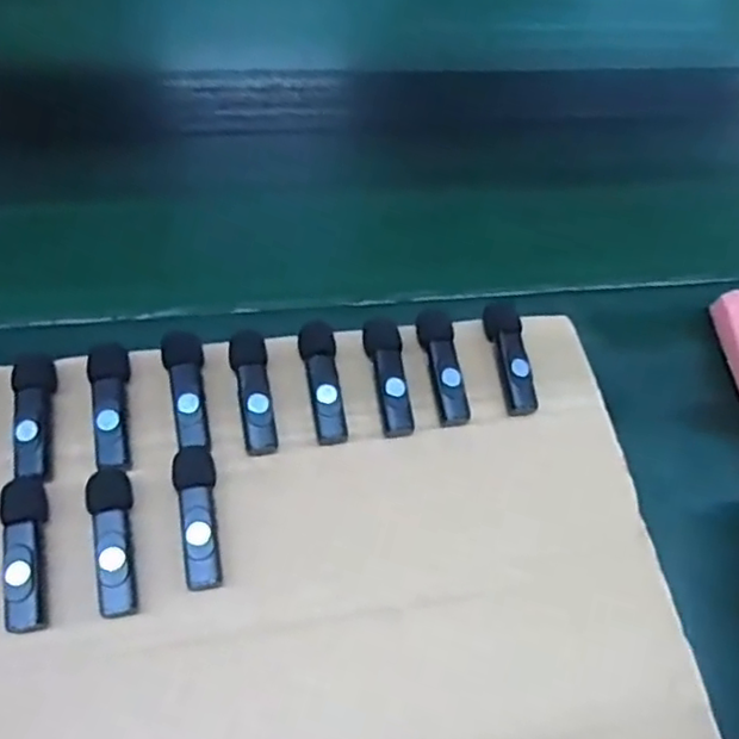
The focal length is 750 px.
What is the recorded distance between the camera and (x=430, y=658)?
0.33 m

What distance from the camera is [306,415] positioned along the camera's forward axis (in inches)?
14.86

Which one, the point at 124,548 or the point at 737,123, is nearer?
the point at 124,548

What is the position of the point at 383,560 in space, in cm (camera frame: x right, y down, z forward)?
(0.7, 9.1, 35.5)

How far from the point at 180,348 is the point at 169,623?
0.13 m

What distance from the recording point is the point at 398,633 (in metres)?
0.34

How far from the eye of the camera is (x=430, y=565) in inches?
14.01

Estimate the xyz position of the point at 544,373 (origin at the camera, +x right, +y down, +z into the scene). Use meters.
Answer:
(0.095, 0.002, 0.406)

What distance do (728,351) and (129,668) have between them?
384mm

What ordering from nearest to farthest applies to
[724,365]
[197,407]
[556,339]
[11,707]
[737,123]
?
[11,707] → [197,407] → [556,339] → [724,365] → [737,123]

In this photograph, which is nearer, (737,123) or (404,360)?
(404,360)

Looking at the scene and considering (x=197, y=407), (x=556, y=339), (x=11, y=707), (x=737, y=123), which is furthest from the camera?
(x=737, y=123)

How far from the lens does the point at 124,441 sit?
1.182 ft

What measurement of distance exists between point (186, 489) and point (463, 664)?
0.486 ft

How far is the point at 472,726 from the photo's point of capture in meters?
0.32

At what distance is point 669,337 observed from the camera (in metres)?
0.49

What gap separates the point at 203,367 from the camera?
1.262 ft

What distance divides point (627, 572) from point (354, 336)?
0.18 metres

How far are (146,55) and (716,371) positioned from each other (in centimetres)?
66.1

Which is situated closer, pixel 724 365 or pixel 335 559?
pixel 335 559

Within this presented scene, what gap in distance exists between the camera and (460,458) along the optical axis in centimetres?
38.0

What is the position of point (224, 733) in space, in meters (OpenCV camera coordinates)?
(-0.060, 0.152, 0.313)

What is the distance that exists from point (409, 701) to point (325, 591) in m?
0.06
